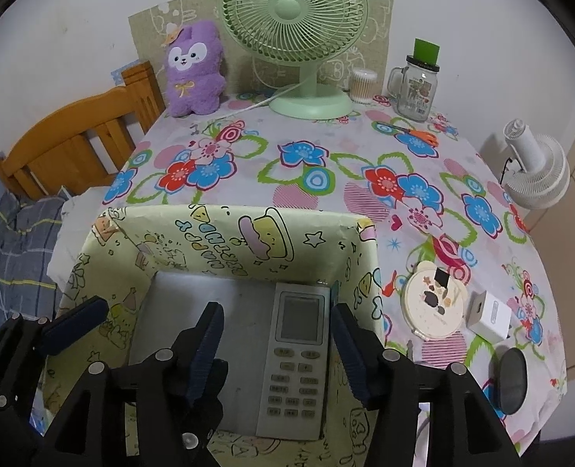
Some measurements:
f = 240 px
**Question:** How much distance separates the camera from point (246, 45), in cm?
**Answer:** 29.0 cm

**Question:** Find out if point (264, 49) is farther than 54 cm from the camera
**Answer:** nope

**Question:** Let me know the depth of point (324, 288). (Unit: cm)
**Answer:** 18.4 cm

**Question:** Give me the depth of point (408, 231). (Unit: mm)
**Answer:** 247 mm

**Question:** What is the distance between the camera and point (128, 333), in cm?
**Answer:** 15.9 cm

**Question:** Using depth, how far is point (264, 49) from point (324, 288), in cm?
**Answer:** 34.7 cm

